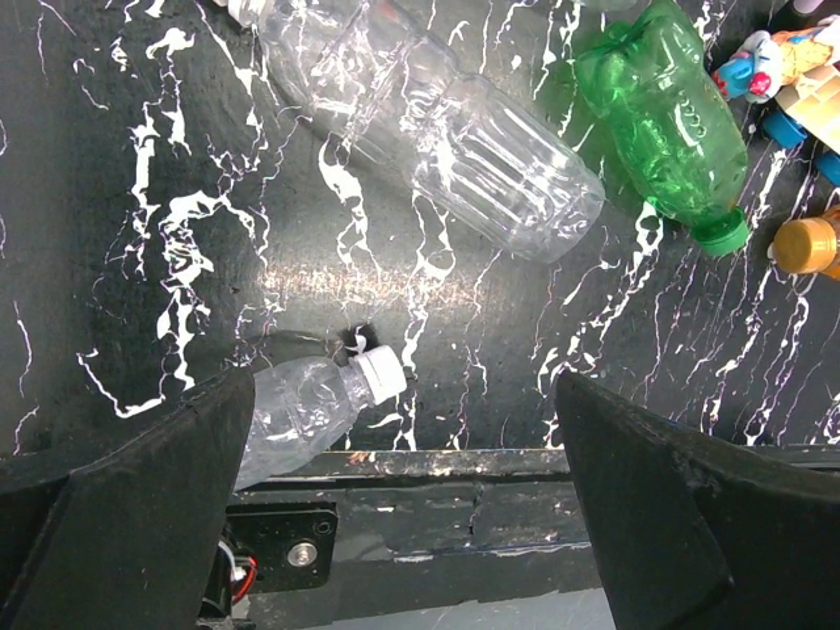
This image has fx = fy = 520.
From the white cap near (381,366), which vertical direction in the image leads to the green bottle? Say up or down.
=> up
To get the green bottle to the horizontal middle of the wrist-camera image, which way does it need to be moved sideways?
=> left
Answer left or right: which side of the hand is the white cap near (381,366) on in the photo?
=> left
